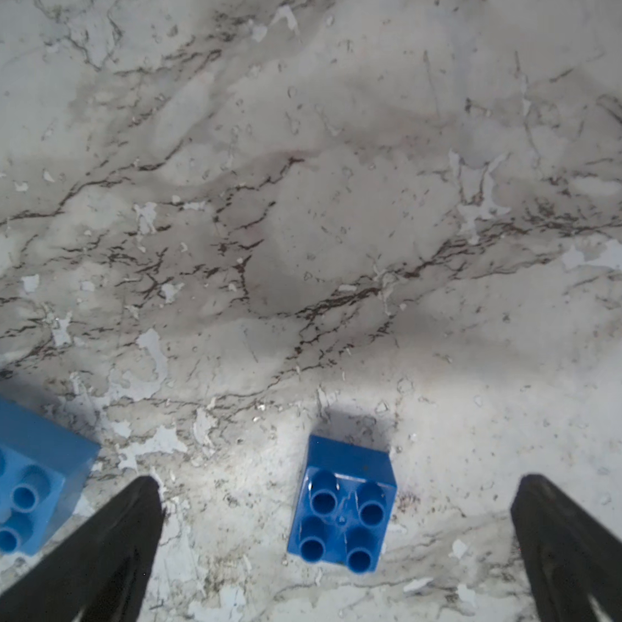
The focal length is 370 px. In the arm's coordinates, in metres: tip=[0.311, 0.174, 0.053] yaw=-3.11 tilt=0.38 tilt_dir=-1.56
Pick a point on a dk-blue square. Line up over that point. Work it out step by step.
Dk-blue square: at (342, 506)
Going straight down, the gripper lands at: (330, 423)
Offset right in the image: about 0.003 m
Offset up in the image: about -0.019 m
Image right, in the arm's axes = (cos(yaw), sin(yaw)) = (cos(-3.11), sin(-3.11)) = (-1.000, -0.032)
Image up, in the arm's axes = (-sin(yaw), cos(yaw)) = (0.032, -1.000)
Move = offset right * image right + offset up * image up = 0.003 * (-1.000, -0.032) + (-0.019) * (0.032, -1.000) = (-0.004, 0.019) m
New position = tip + move = (0.311, 0.174) + (-0.004, 0.019) = (0.307, 0.193) m
Length of the move = sqrt((-0.004)^2 + 0.019^2) = 0.019 m
Lined up to begin with (within 0.02 m)? 0.019 < 0.02, so yes
